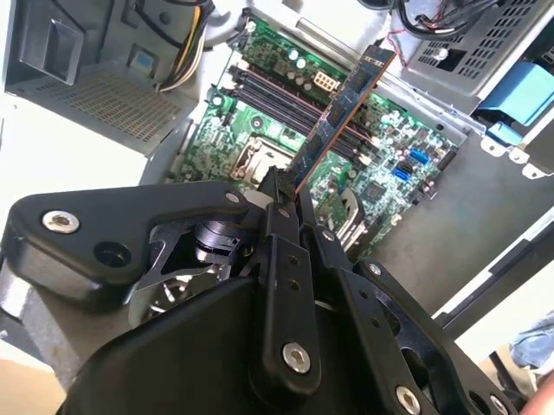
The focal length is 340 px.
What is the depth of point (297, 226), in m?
0.124
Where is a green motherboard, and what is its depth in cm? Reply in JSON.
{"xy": [251, 130], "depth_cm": 34.6}
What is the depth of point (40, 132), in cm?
20.1
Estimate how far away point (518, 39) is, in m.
0.190
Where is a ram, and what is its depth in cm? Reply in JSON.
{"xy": [343, 112], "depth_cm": 14.4}
